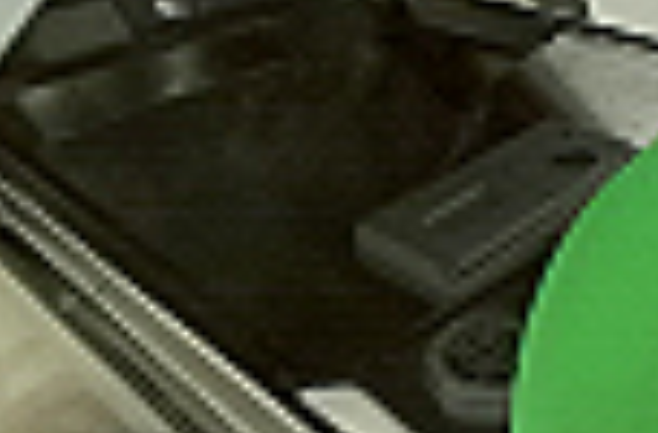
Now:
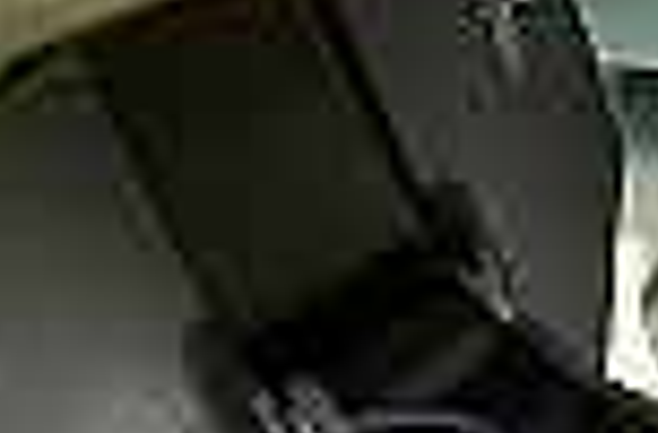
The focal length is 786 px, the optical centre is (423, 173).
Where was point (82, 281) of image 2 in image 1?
out of view
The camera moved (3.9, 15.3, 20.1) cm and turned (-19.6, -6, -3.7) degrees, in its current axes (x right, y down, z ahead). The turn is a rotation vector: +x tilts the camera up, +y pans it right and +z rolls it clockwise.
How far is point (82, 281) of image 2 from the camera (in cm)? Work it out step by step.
Match in image 1: out of view, so can't triangulate
Estimated depth: about 51.2 cm
